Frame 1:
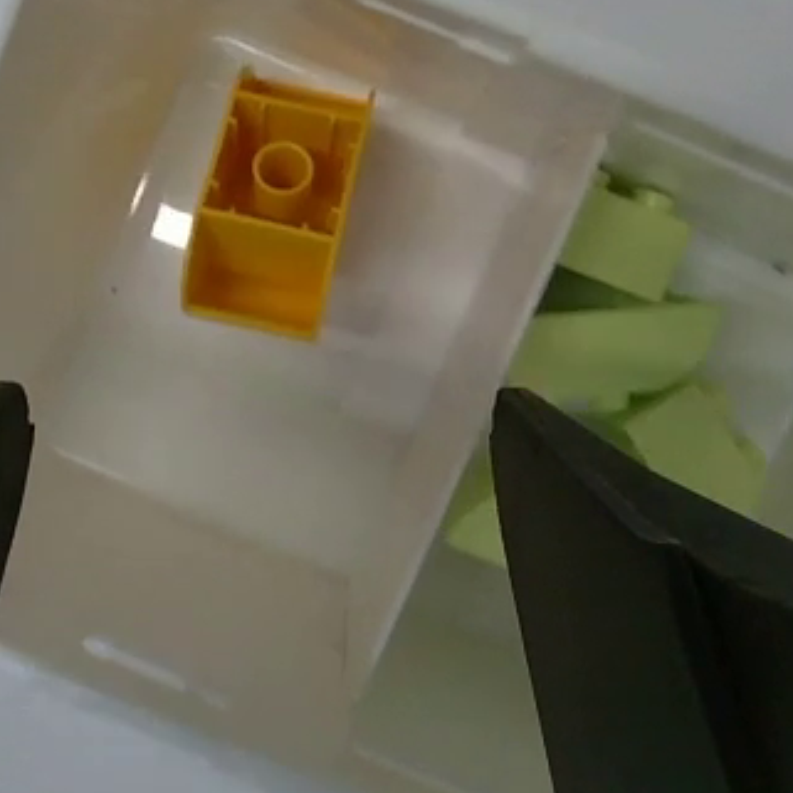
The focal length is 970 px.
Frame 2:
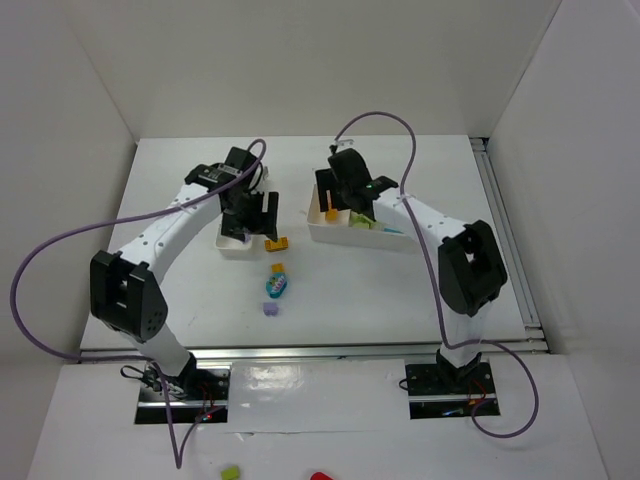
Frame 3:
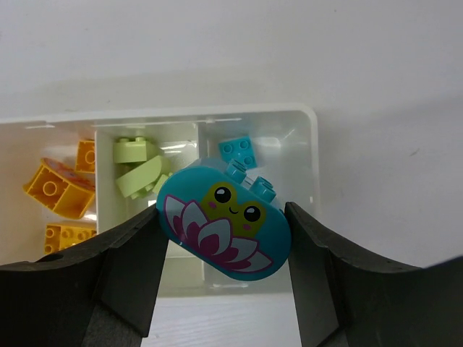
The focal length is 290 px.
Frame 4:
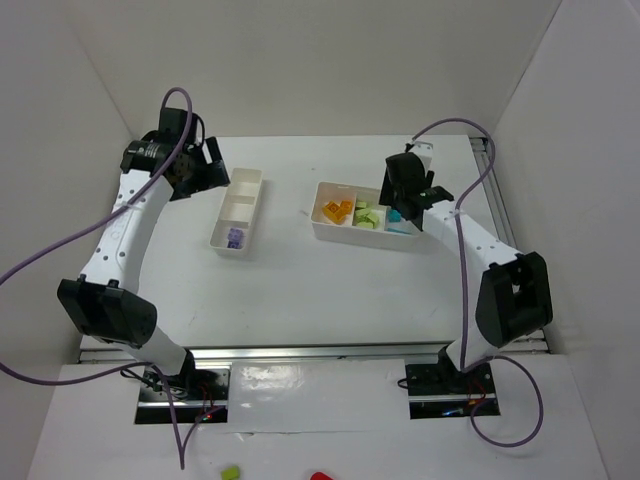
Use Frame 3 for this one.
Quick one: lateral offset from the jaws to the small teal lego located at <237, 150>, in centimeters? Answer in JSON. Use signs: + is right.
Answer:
{"right_cm": 0.5}
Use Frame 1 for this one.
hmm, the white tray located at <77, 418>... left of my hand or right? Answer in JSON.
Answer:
{"result": "left"}
